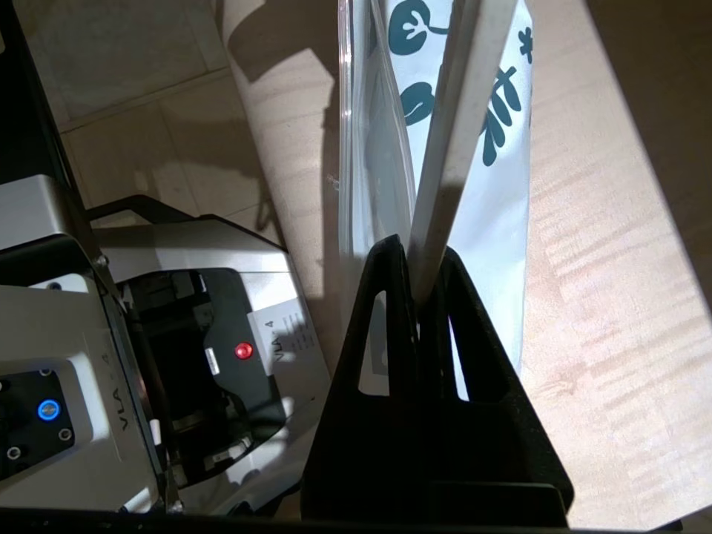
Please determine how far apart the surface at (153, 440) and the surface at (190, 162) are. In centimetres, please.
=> ~78.8 cm
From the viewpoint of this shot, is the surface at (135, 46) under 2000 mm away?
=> yes
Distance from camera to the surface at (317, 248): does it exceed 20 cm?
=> yes
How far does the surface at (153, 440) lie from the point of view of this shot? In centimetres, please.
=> ~39.8 cm
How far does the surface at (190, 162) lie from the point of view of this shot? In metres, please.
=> ~1.064 m
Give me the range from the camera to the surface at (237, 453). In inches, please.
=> ~31.0 in
